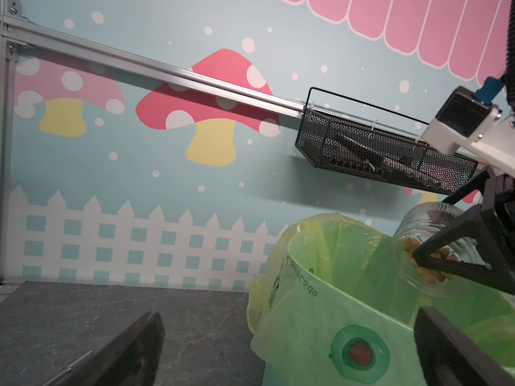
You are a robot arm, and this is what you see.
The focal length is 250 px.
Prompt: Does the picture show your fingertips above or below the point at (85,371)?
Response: Above.

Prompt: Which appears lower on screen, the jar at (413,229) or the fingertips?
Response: The fingertips.

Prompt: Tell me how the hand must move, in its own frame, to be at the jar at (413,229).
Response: Right 133 millimetres, down 68 millimetres, forward 152 millimetres.

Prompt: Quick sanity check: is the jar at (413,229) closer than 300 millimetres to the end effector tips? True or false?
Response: True.

